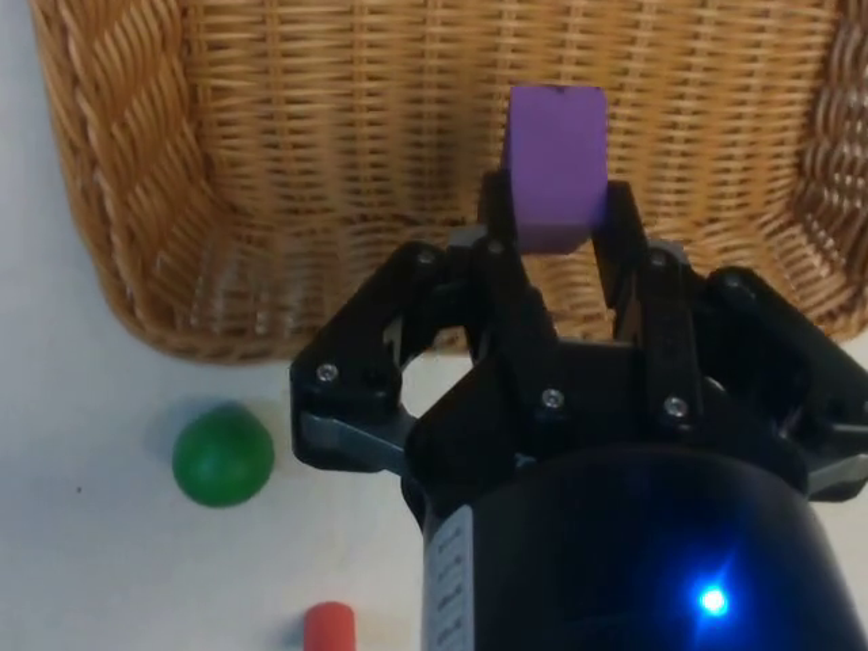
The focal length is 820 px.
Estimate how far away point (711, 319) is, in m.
0.183
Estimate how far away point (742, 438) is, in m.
0.135
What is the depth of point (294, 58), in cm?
28.8
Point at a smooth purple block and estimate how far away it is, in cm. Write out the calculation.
Pixel: (554, 166)
Endpoints: (556, 87), (556, 252)
Size in the image = 252 − 87 = 165 px
True size ≈ 4.3 cm
Distance = focal length × true size / size in the image = 820 × 4.3 / 165 = 21.4 cm
